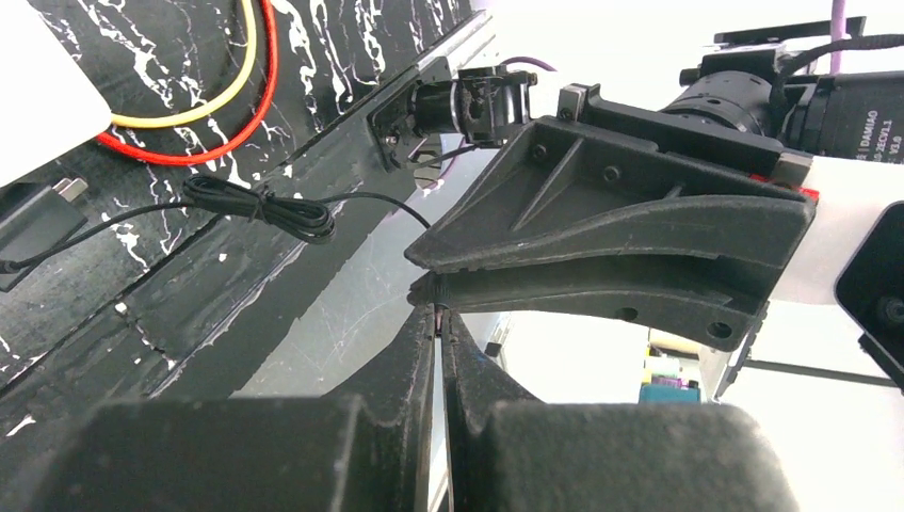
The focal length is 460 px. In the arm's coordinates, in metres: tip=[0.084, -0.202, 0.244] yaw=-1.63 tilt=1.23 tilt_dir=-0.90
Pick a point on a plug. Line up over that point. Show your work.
Plug: at (42, 219)
Going straight down, the gripper lands at: (52, 254)
Error right in the image ≈ -0.001 m
Error up in the image ≈ 0.019 m
Image right, in the arm's axes = (cos(yaw), sin(yaw)) = (cos(-1.63), sin(-1.63)) = (-0.059, -0.998)
Image up, in the arm's axes = (-sin(yaw), cos(yaw)) = (0.998, -0.059)
Move = error right × image right + error up × image up = -0.001 × (-0.059, -0.998) + 0.019 × (0.998, -0.059) = (0.019, 0.000) m
Goal = tip + move = (0.084, -0.202) + (0.019, 0.000) = (0.103, -0.202) m
Length of the move = √(0.019² + 0.000²) = 0.019 m
Lined up to begin with (within 0.02 m)? 0.019 < 0.02, so yes
